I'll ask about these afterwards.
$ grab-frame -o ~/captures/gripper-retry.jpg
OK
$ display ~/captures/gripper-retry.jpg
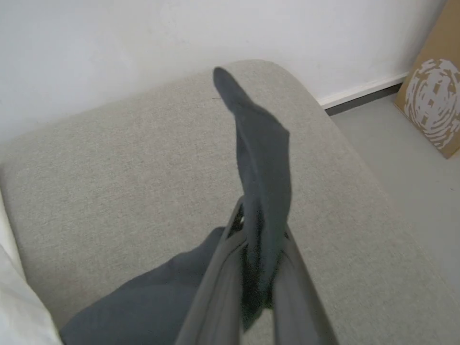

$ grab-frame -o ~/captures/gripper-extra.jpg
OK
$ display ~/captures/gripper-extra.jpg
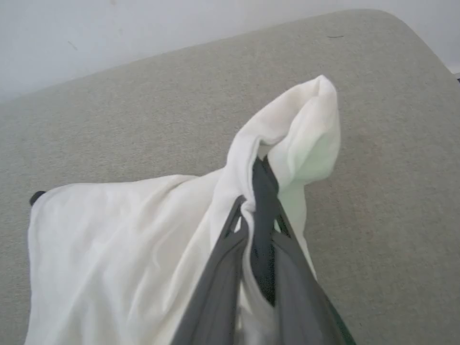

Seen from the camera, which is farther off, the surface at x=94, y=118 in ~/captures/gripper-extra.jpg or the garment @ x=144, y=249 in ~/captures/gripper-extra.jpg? The surface at x=94, y=118 in ~/captures/gripper-extra.jpg
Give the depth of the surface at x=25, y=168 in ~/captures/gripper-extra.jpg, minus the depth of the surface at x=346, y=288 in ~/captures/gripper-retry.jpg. 10.2 centimetres
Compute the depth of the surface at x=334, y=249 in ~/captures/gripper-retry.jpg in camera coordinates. 20.7 centimetres
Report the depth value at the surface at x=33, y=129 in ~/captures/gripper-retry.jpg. 49.8 centimetres
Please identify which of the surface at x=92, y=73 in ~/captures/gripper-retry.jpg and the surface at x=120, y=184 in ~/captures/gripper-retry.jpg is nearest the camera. The surface at x=120, y=184 in ~/captures/gripper-retry.jpg
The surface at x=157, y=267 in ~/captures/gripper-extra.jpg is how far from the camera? 17.8 centimetres
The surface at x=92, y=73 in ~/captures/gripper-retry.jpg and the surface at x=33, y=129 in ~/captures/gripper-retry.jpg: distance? 18.0 centimetres
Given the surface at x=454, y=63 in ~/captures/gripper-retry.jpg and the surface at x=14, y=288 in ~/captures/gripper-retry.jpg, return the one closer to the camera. The surface at x=14, y=288 in ~/captures/gripper-retry.jpg
